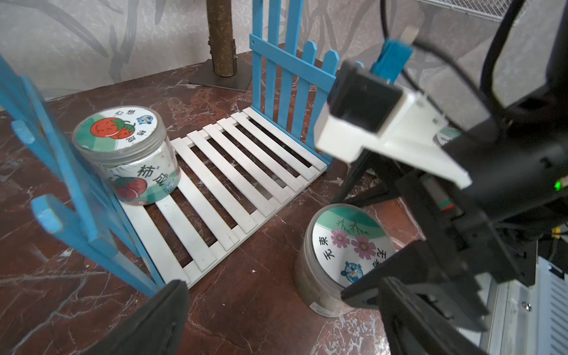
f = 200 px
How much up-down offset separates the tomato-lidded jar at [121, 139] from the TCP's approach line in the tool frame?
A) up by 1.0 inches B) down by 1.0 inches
A)
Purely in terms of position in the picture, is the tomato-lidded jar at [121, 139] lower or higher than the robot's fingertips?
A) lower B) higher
B)
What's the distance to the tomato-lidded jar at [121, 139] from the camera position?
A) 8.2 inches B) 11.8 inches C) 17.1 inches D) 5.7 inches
A)
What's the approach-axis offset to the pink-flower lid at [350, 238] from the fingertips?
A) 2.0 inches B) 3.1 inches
B)
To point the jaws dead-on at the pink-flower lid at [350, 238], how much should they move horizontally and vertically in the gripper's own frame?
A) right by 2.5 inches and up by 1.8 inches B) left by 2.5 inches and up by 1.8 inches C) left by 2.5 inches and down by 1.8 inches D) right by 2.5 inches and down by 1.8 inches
D)
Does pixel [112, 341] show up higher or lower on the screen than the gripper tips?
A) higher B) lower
B)
